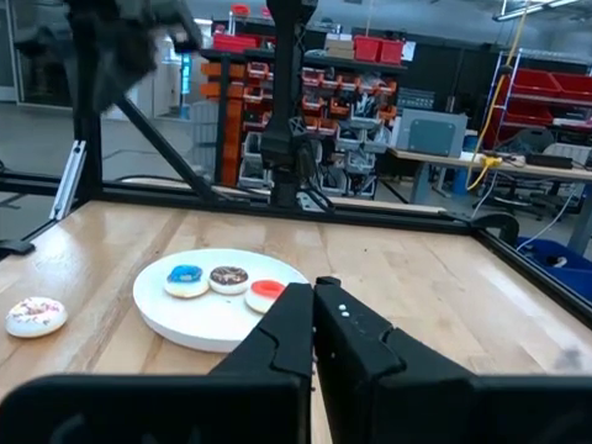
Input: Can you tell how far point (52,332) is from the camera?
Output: 351 millimetres
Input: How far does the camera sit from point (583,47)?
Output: 3789 millimetres
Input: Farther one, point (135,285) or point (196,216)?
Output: point (196,216)
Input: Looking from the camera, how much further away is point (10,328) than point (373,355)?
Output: 270 millimetres
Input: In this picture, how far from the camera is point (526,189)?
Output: 3683 millimetres
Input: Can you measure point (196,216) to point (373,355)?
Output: 654 millimetres
